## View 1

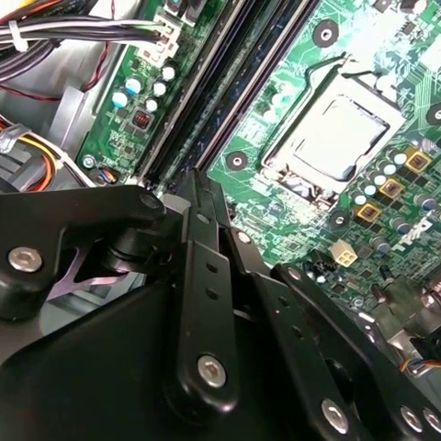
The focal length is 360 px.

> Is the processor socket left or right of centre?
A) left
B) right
B
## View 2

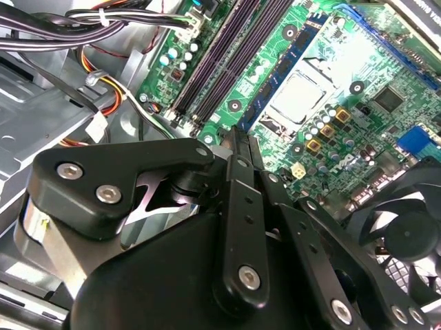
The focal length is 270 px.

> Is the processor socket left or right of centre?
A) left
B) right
B
